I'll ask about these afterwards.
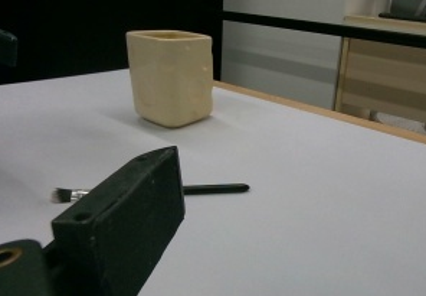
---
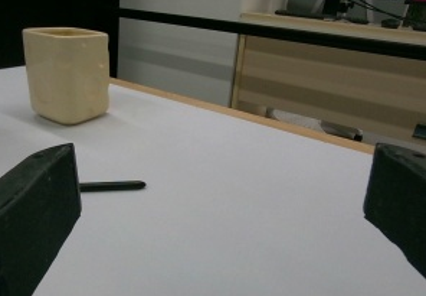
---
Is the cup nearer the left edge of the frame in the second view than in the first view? Yes.
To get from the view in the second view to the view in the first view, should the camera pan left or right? Left.
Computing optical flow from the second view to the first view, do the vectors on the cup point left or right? Right.
